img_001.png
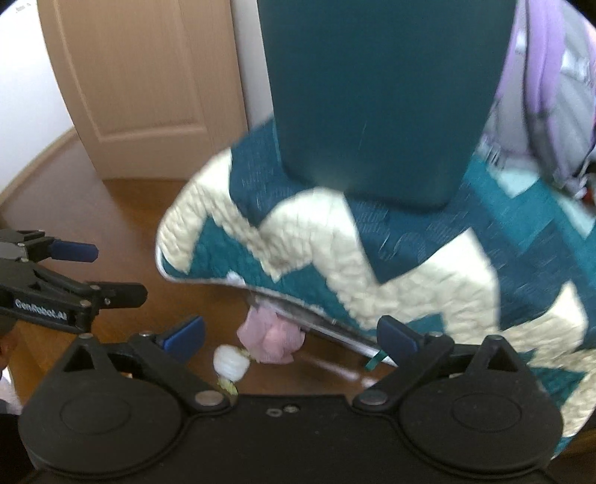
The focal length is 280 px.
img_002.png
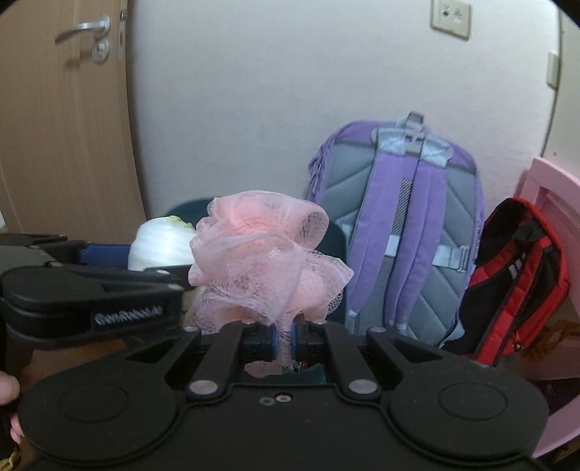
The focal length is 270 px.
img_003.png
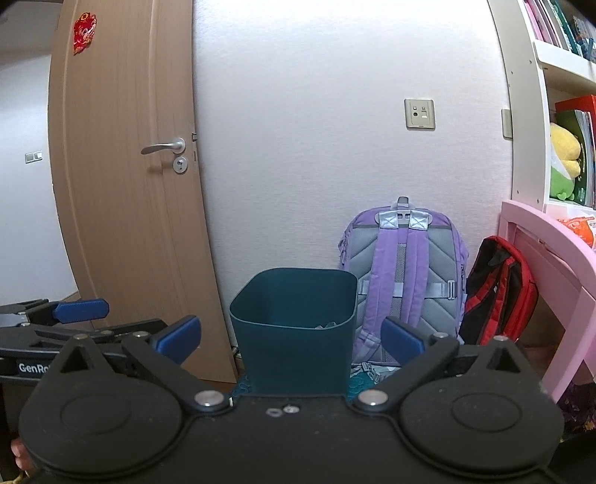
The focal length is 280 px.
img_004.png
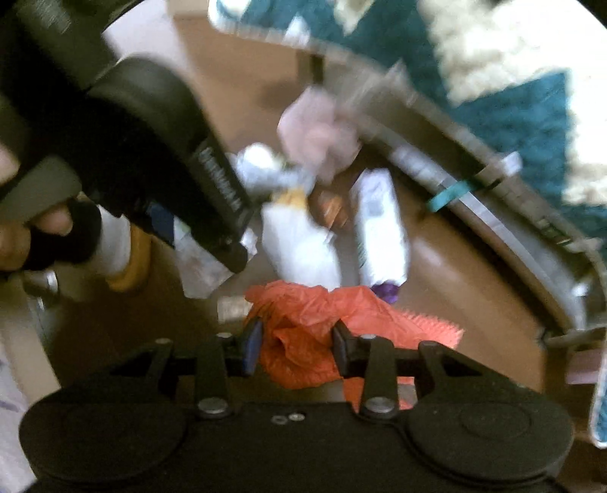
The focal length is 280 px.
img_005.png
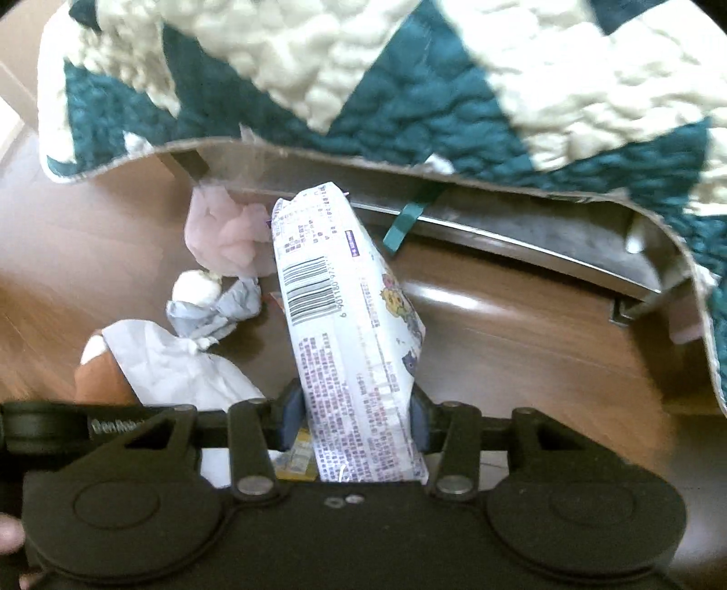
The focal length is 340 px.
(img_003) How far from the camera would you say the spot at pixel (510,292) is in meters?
0.473

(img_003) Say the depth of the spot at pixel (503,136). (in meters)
0.556

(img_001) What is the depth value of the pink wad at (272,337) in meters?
0.495

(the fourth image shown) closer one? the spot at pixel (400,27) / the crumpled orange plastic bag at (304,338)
crumpled orange plastic bag at (304,338)

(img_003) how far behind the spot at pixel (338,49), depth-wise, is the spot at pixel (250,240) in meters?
0.313

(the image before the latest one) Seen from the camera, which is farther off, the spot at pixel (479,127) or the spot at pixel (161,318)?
spot at pixel (161,318)

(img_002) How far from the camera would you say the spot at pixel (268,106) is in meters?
0.508

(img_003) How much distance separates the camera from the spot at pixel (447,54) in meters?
0.531

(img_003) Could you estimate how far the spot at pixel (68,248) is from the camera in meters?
0.946

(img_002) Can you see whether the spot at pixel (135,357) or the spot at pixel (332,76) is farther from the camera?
spot at pixel (332,76)

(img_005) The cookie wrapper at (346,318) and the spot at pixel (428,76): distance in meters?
0.120

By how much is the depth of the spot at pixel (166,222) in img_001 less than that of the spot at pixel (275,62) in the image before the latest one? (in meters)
0.198

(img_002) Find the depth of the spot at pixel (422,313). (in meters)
0.429

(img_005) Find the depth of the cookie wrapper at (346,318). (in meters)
0.129

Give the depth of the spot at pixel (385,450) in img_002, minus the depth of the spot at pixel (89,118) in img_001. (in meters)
-0.695

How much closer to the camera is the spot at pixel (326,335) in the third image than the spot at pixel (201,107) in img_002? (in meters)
0.140

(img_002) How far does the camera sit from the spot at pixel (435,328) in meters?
0.428

